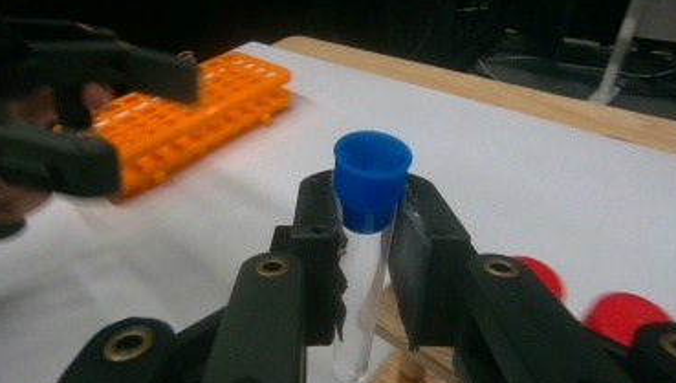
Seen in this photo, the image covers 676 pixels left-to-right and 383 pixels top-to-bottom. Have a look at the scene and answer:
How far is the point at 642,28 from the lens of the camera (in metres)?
1.399

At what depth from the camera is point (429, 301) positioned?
8.0 centimetres

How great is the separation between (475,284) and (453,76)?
528 mm

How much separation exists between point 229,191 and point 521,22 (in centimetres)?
191.3

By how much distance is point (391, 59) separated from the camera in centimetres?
60.9

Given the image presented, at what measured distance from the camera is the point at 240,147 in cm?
43.0

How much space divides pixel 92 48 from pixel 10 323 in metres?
0.220

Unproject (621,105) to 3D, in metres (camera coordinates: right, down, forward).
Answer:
(1.049, -0.319, 1.496)

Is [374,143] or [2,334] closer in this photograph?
[374,143]

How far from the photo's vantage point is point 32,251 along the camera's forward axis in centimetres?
33.4

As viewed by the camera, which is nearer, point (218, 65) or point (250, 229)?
point (250, 229)

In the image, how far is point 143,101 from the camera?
0.434 meters

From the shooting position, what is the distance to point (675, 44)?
5.556 ft

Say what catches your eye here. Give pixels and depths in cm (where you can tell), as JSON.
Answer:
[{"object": "clear tube", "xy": [361, 268]}, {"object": "blue cap", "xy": [372, 180], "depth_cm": 7.0}, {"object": "wooden rack", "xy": [403, 378], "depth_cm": 20.5}]

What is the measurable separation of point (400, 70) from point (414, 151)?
0.222 metres

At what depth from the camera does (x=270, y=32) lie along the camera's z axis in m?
1.562

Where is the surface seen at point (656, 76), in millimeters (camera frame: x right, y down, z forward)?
(1272, -462, 1621)

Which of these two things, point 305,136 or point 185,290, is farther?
point 305,136
